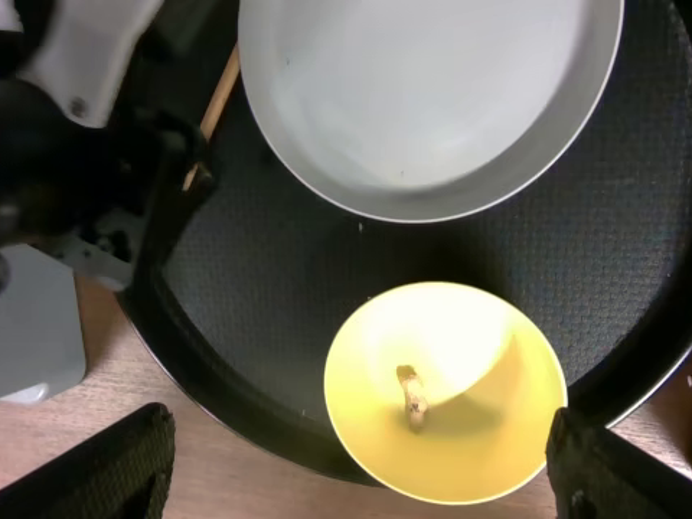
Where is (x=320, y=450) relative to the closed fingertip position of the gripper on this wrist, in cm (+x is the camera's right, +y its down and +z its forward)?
(-1.8, 8.9, 20.8)

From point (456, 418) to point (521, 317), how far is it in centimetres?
8.1

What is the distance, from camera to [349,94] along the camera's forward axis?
0.849 ft

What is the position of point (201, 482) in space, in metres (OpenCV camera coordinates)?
(-0.107, 0.164, 0.347)

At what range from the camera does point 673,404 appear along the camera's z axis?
250mm

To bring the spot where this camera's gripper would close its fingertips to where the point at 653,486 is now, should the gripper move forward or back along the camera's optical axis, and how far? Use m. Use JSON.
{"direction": "back", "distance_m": 0.033}

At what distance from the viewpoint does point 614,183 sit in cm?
23.5

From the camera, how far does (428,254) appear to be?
26.8 centimetres

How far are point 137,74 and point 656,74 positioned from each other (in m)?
0.29

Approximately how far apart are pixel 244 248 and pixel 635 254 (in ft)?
0.73

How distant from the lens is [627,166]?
9.13 inches

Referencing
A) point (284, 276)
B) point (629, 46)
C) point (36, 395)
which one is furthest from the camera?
point (36, 395)

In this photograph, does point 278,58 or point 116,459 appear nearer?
point 116,459

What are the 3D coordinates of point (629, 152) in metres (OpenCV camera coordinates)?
(0.143, -0.054, 0.230)

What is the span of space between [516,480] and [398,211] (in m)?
0.15

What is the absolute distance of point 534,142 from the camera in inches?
9.38

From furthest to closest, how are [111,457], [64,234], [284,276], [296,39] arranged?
[284,276], [296,39], [64,234], [111,457]

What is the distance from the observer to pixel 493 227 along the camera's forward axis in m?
0.26

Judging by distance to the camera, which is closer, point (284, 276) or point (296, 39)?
point (296, 39)

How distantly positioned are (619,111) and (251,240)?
216mm

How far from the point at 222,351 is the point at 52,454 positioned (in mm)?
192

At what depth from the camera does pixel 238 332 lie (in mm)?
312

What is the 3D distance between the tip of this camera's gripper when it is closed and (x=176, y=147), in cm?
12.3

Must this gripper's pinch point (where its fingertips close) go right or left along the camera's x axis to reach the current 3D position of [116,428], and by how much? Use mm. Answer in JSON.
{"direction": "left", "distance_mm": 41}

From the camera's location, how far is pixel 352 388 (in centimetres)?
26.5

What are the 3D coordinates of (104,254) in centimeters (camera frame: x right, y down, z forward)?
(-9.1, -0.2, 17.8)

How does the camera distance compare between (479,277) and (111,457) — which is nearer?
(111,457)
